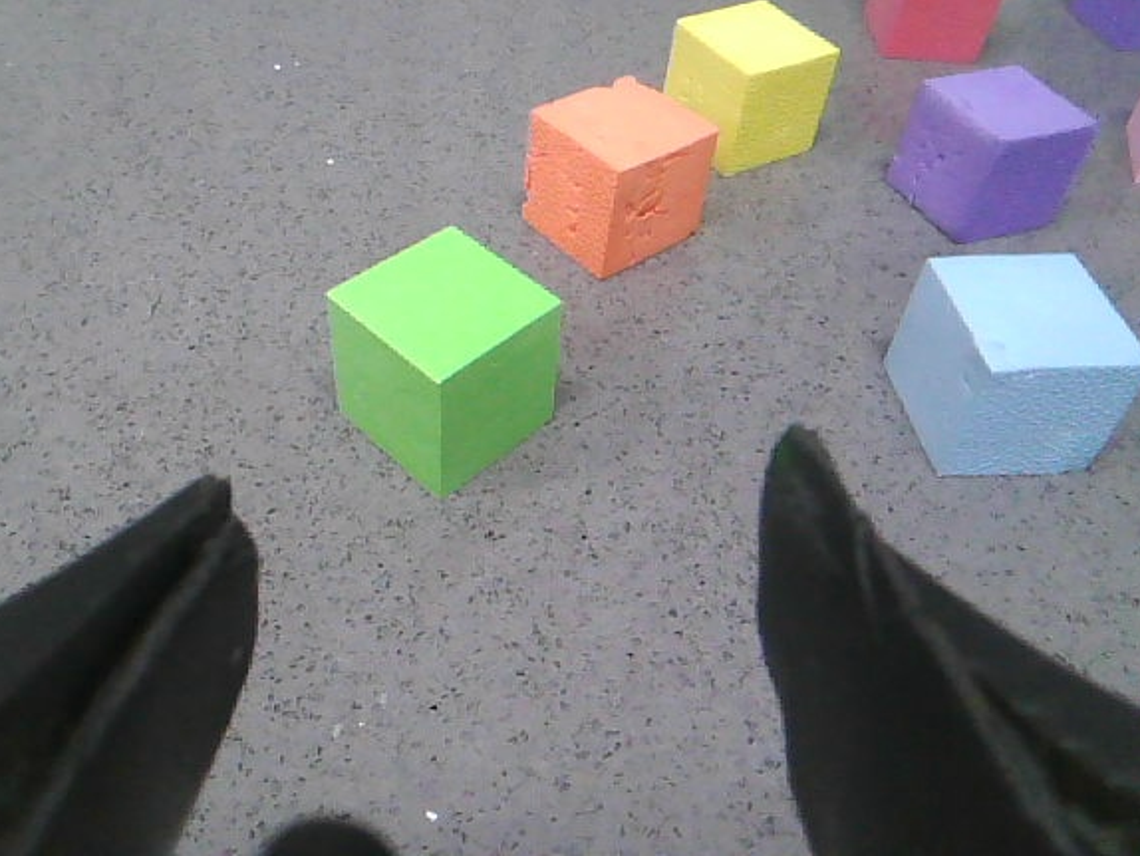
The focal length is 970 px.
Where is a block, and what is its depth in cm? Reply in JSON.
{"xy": [441, 334], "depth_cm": 33.0}
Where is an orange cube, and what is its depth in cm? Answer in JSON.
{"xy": [618, 155], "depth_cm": 41.6}
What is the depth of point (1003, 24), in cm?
66.4
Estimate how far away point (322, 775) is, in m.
0.284
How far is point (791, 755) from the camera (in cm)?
10.5
